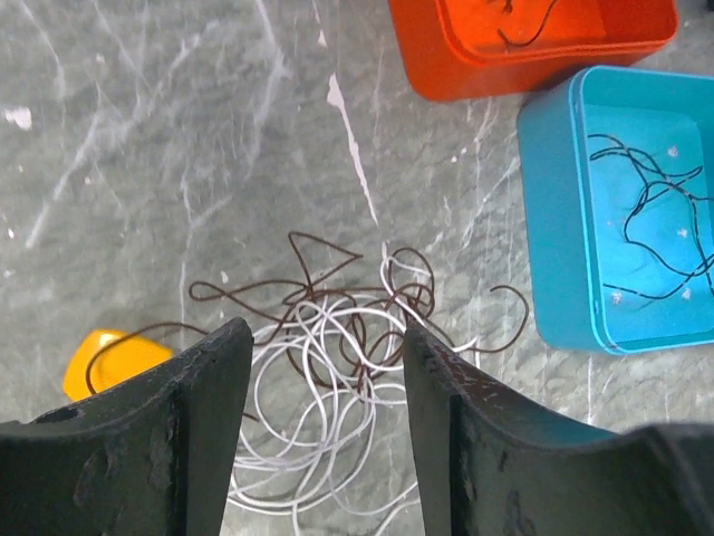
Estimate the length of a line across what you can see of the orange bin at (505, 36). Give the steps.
True size ~ 17.6 cm
Edges: (401, 50), (657, 50)
Size in pixels = 657 - 401 = 256 px
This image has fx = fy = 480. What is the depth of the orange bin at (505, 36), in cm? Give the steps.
Distance from the camera = focal length * true size / size in pixels = 480 * 17.6 / 256 = 33.0 cm
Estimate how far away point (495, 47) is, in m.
0.35
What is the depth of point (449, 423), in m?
0.08
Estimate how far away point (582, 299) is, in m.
0.30
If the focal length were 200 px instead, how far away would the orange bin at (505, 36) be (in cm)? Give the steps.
Distance from the camera = focal length * true size / size in pixels = 200 * 17.6 / 256 = 13.8 cm
